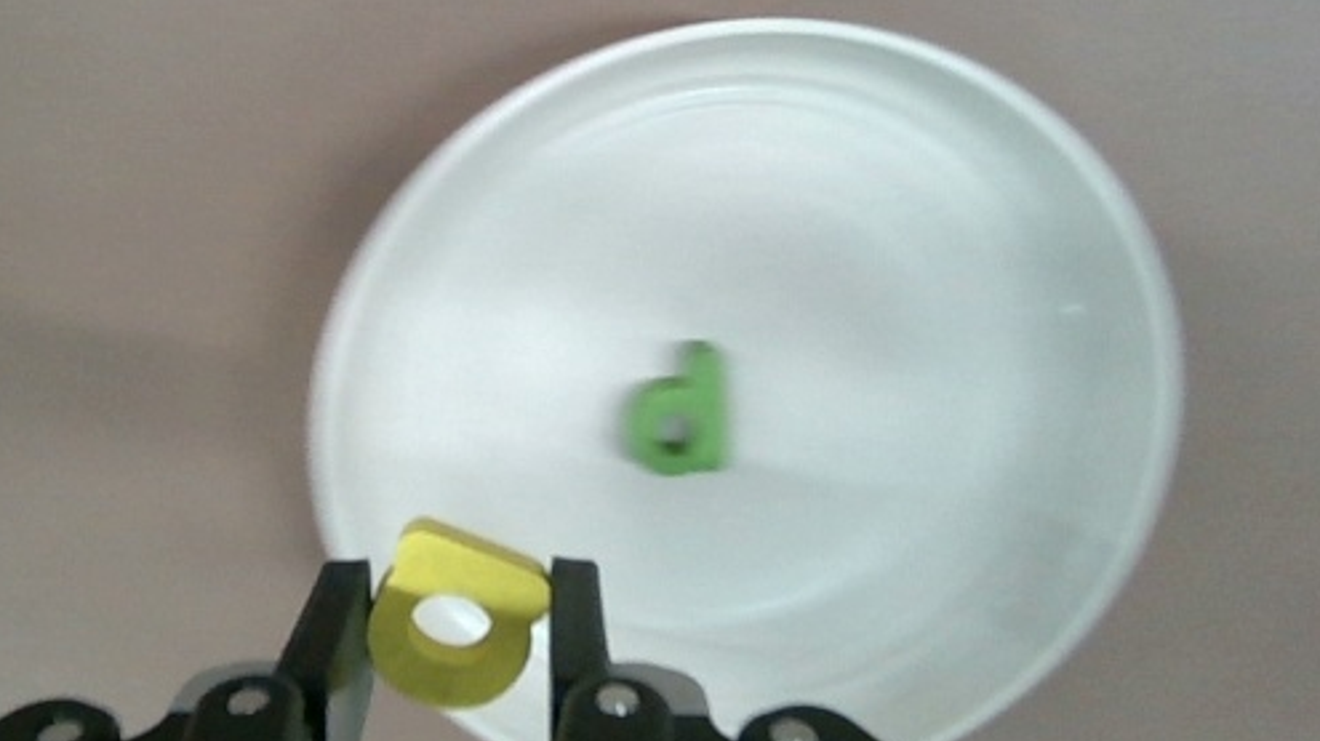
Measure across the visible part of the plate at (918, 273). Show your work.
True span ≈ 19.4 cm
Edge pixels: (399, 195), (1149, 529)
Span in the image = √((1149 - 399)² + (529 - 195)²) = 821 px
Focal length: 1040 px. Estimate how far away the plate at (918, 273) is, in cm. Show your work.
Distance from the camera = focal length × true span / span in the image = 1040 × 19.4 / 821 = 24.6 cm
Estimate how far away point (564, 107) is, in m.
0.23
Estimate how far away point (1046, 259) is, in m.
0.24
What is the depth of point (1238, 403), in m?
0.27
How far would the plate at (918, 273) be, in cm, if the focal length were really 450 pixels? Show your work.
Distance from the camera = focal length × true span / span in the image = 450 × 19.4 / 821 = 10.6 cm
